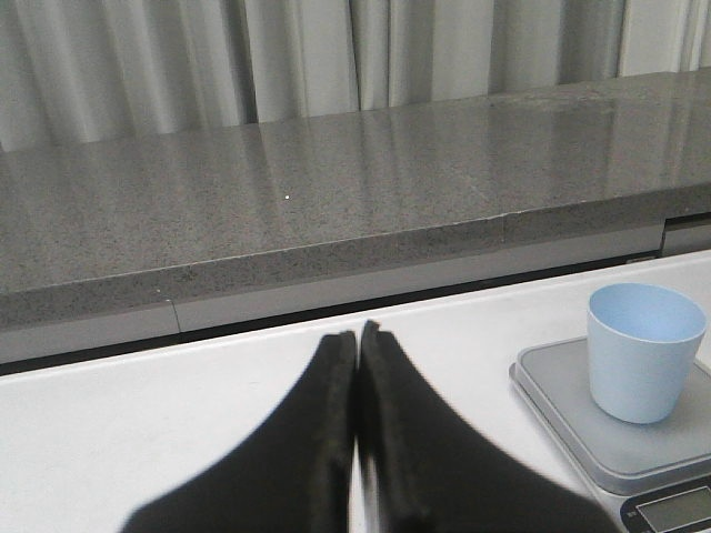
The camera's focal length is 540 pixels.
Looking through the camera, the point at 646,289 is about 41.7 cm away.
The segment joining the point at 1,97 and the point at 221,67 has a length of 39.7 cm.
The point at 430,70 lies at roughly 121.2 cm from the camera.
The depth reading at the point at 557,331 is 57.0 cm.
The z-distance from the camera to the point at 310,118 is 115.7 cm.
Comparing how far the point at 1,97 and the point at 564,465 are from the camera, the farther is the point at 1,97.
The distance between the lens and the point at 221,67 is 107.6 cm.
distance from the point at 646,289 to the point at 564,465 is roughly 14.8 cm
